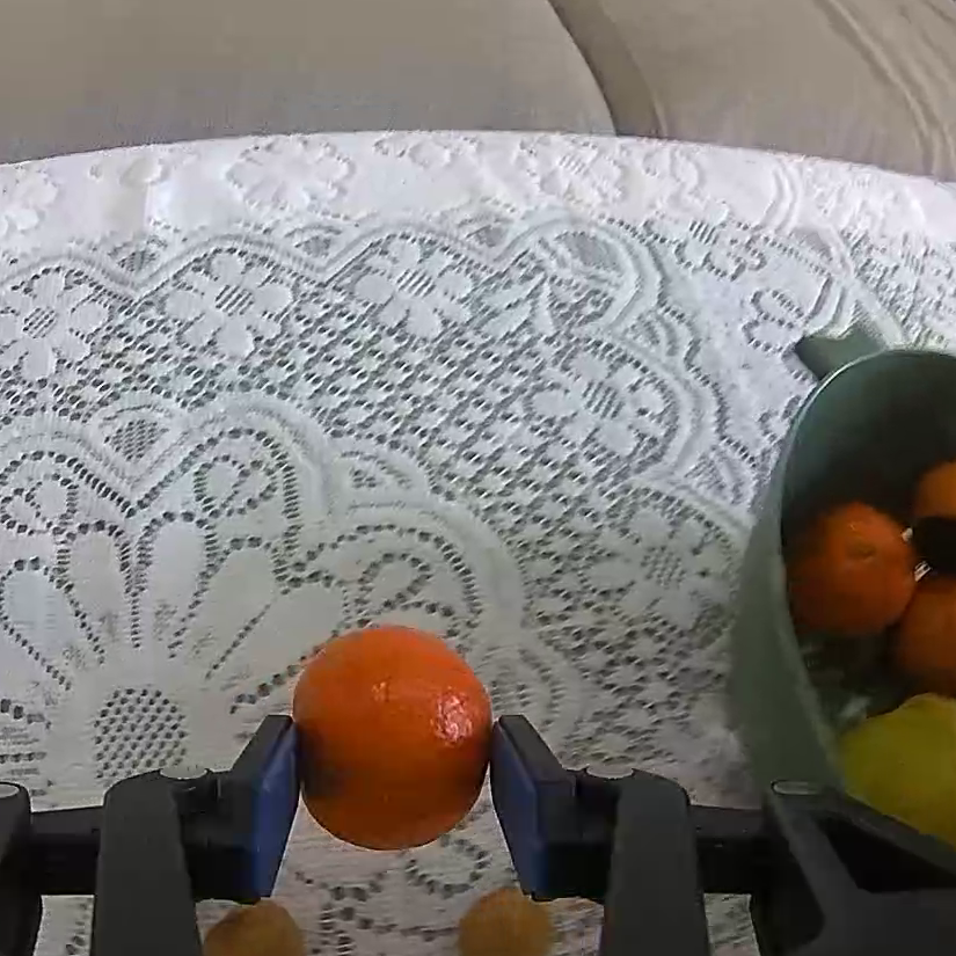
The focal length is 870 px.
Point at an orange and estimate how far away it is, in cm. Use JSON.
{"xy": [389, 712], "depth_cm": 14.2}
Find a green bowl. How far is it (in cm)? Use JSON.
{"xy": [892, 414], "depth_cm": 25.3}
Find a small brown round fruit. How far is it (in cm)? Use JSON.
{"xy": [505, 932], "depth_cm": 20.5}
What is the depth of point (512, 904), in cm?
20.9
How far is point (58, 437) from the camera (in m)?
0.289
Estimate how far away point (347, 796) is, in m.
0.142
